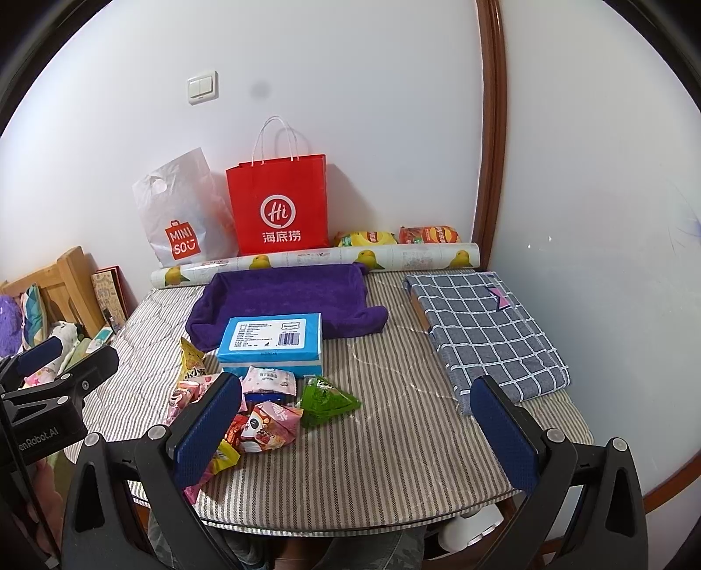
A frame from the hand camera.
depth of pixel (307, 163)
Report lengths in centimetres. The depth is 53.3 cm.
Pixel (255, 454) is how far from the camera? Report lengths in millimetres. Roughly 282 mm from the viewpoint.
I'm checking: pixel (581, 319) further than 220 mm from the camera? Yes
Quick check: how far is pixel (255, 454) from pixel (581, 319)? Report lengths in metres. It's about 0.636 m.
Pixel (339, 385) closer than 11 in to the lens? No
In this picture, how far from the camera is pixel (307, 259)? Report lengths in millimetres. About 609 mm.
